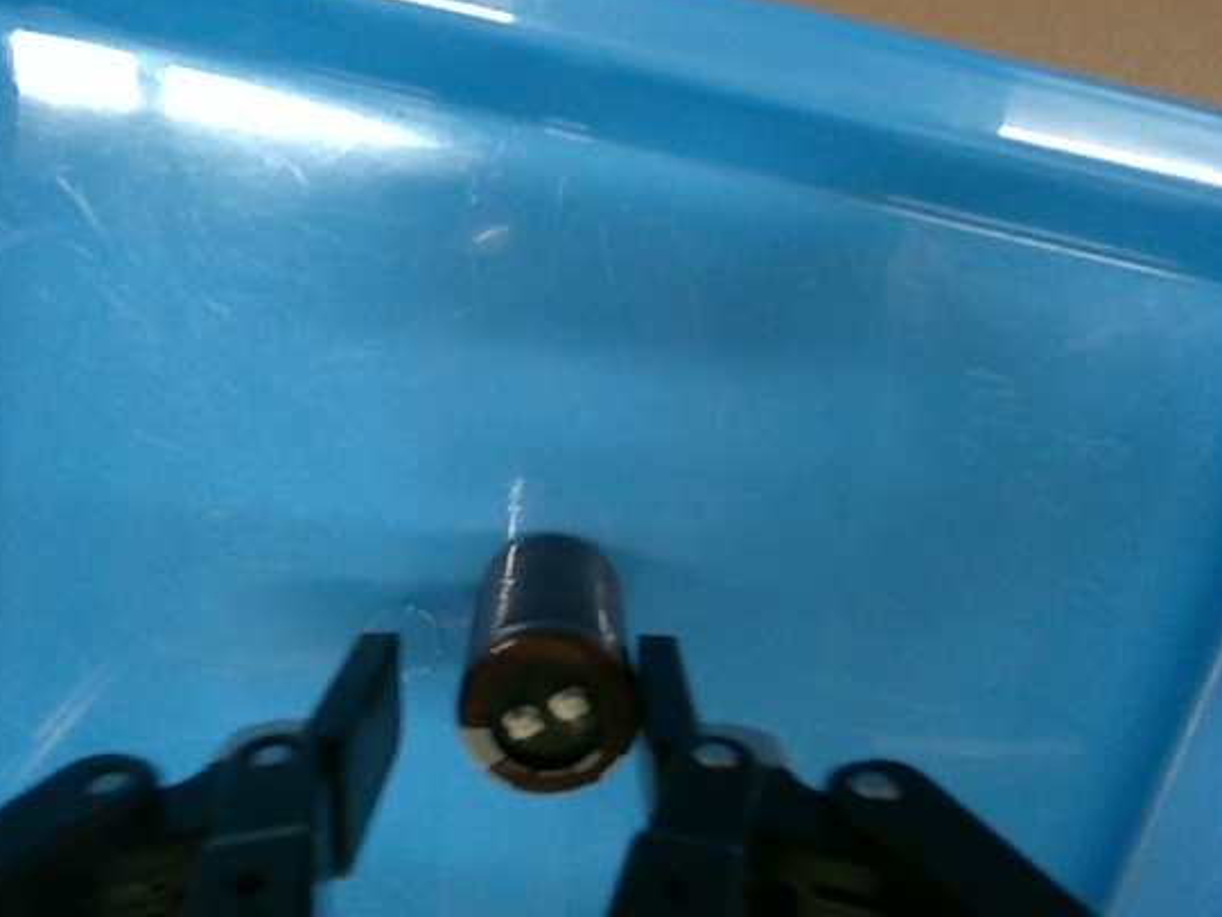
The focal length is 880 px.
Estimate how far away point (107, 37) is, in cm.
15.3
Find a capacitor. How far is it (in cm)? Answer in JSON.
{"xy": [550, 712], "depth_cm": 13.9}
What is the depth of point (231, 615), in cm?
18.0
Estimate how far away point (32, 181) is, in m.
0.159
